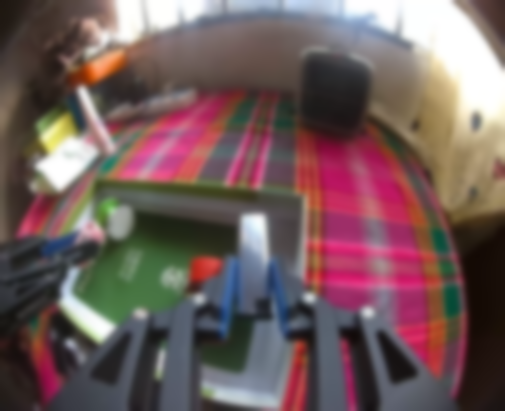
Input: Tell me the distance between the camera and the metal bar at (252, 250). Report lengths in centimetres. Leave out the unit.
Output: 11.8
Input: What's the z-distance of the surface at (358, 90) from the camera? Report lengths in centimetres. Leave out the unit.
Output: 20.1
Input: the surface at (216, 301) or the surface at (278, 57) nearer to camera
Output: surface at (216, 301)
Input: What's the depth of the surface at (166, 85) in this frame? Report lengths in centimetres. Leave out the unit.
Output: 36.2
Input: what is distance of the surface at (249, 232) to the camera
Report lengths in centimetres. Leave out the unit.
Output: 12.8
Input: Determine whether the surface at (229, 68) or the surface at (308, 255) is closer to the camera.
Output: surface at (308, 255)
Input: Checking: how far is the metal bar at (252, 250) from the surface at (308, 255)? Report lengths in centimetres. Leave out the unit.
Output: 5.9
